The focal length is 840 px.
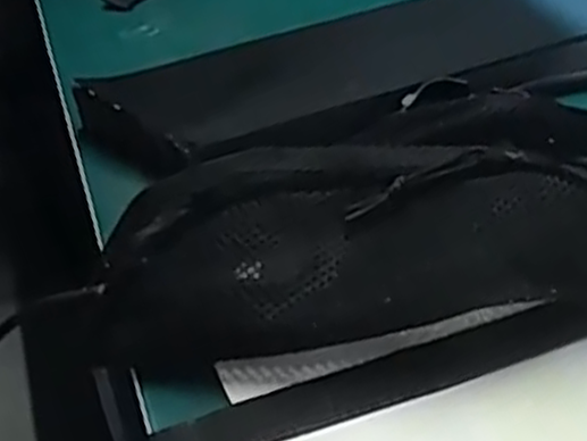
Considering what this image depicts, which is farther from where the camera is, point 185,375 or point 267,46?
point 267,46

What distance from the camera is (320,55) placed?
514mm

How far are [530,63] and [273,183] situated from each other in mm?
195

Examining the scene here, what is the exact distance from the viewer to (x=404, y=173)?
0.375m

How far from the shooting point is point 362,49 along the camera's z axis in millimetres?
502

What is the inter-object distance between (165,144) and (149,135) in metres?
0.011

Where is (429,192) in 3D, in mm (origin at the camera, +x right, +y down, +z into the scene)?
(61, -12, 370)

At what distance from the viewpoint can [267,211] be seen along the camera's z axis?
0.374 metres

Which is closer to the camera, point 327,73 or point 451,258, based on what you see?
point 451,258

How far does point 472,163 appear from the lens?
0.366m

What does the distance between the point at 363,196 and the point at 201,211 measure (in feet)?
0.236

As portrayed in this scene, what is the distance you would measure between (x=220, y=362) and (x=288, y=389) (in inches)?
1.36

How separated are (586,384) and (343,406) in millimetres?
100

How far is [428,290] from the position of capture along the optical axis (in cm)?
35.5

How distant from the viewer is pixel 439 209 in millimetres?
363

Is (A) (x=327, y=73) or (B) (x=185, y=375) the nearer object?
(B) (x=185, y=375)

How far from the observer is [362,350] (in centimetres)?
36.6

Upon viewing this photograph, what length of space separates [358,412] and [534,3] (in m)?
0.295

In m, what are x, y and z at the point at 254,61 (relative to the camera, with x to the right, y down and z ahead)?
(-0.023, -0.098, 0.526)

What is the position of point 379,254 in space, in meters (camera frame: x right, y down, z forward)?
(0.037, 0.014, 0.362)

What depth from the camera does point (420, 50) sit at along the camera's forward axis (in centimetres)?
48.8
